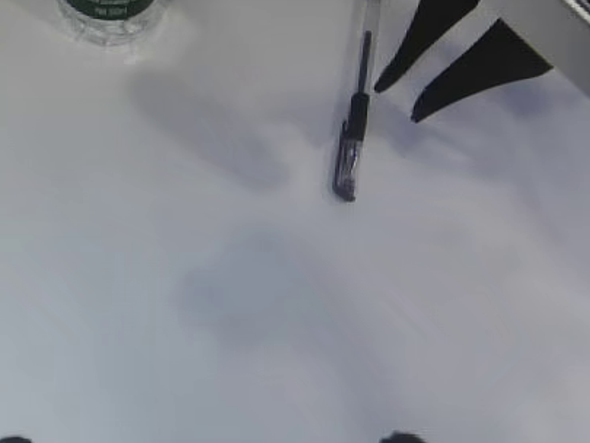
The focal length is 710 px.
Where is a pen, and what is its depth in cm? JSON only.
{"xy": [354, 126], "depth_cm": 41.1}
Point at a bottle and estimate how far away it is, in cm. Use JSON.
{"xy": [108, 8], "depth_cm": 38.3}
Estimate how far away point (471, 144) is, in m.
0.424
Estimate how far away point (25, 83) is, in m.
0.404
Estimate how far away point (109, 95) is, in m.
0.408
